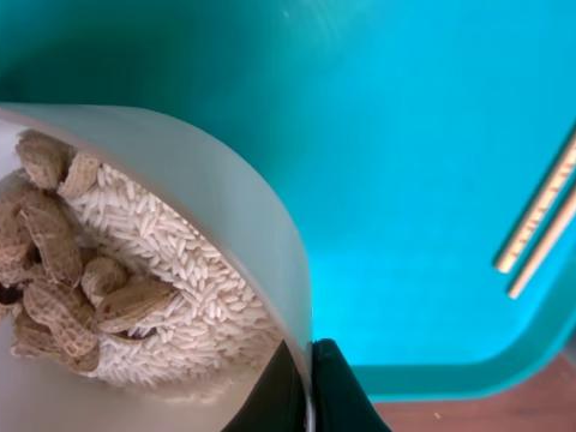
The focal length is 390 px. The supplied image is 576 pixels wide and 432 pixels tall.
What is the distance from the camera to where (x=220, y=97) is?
0.484 feet

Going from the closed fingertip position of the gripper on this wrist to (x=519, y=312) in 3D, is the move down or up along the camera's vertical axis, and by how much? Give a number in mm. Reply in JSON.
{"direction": "down", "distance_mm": 25}

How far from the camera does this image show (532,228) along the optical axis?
190 mm

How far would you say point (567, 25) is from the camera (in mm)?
150

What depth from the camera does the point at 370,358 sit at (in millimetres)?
227

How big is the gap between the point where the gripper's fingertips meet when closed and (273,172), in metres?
0.087

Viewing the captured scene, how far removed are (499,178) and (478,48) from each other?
62 mm

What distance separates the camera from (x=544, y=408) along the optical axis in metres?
0.286

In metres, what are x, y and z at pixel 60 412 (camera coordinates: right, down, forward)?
(-0.074, 0.064, 0.130)

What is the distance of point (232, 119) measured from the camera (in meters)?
0.152

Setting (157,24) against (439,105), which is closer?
(157,24)

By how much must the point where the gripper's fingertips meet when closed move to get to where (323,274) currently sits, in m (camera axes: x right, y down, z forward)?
(0.013, -0.005, 0.097)

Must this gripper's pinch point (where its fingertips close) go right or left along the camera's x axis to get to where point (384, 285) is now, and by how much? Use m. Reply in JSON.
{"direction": "right", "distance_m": 0.046}

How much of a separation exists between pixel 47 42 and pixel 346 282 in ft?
0.513

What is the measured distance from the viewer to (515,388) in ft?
0.881

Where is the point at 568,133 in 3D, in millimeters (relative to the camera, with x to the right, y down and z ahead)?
(131, -38, 173)

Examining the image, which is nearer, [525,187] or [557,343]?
[525,187]

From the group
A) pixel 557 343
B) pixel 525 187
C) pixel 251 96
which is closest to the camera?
pixel 251 96

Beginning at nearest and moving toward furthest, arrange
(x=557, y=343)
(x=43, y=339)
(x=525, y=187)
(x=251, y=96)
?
(x=43, y=339) → (x=251, y=96) → (x=525, y=187) → (x=557, y=343)

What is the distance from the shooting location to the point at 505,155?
17.4 centimetres

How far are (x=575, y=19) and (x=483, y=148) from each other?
0.060 m

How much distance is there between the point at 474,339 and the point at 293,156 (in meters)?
0.167

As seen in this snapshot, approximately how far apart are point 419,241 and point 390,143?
0.183 ft

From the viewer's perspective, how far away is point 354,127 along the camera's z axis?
6.28 inches

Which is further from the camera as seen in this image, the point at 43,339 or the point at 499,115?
the point at 499,115

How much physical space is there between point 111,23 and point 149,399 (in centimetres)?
12.8

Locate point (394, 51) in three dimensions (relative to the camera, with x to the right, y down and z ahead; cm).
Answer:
(4.1, -6.3, 14.7)
